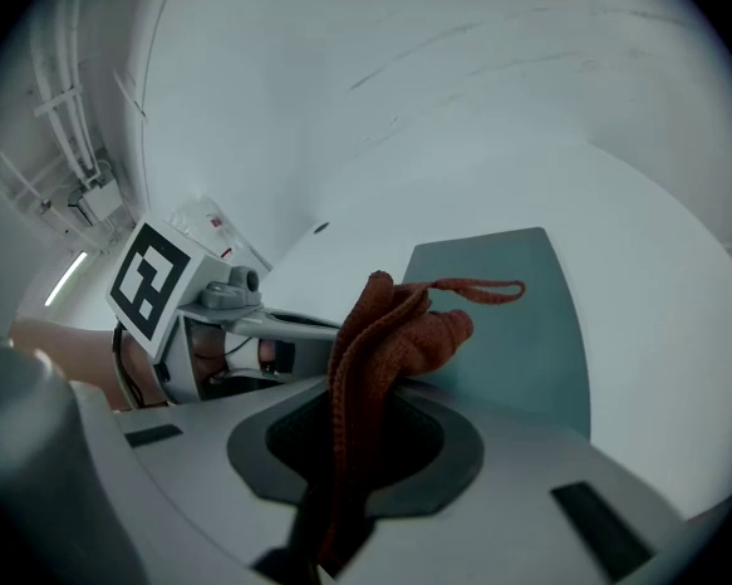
Q1. How far is the cloth at (386,345) located from the surface at (232,324)? A rough figure will do. Spell it out.
A1. eighty-seven millimetres

Q2. Estimate the camera's range to the surface at (394,158). A rough figure will do. Spell it out.
A2. four hundred fifty-four millimetres

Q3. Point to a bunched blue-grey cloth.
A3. not in frame

